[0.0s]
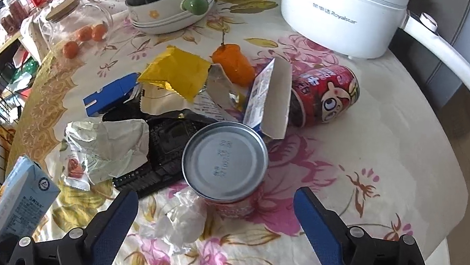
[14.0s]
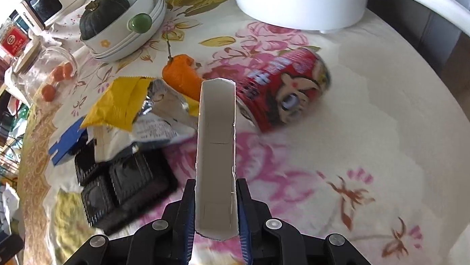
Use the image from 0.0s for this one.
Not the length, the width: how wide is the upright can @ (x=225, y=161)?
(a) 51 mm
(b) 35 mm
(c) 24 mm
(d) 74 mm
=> (a) 51 mm
